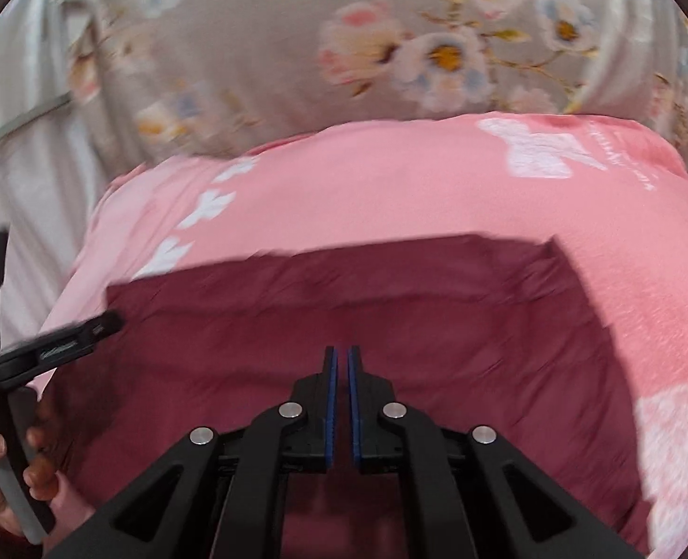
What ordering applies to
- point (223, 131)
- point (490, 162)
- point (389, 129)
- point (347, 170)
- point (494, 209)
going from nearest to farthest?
point (494, 209), point (490, 162), point (347, 170), point (389, 129), point (223, 131)

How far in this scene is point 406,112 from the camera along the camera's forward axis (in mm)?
553

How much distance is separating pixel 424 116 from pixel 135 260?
25.74 inches

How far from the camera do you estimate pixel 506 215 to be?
284 mm

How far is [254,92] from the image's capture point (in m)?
0.516

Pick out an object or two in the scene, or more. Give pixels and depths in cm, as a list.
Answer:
- pink blanket (436, 184): 35.9 cm

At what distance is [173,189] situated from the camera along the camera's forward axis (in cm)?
53.7

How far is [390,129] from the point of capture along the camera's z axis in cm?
51.1

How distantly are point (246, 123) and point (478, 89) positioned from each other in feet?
1.751

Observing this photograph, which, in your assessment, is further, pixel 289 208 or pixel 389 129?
pixel 389 129

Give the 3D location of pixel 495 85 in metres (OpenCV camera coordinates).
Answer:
(0.323, -0.412, 0.453)

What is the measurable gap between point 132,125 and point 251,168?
437mm

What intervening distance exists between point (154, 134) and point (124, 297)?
1.916 ft

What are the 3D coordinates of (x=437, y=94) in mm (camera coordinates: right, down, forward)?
(198, -392, 501)

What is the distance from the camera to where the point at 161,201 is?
1.674 feet

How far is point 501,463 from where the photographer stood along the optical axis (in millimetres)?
53

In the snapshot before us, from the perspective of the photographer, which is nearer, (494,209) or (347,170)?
(494,209)

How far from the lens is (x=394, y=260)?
19.2cm
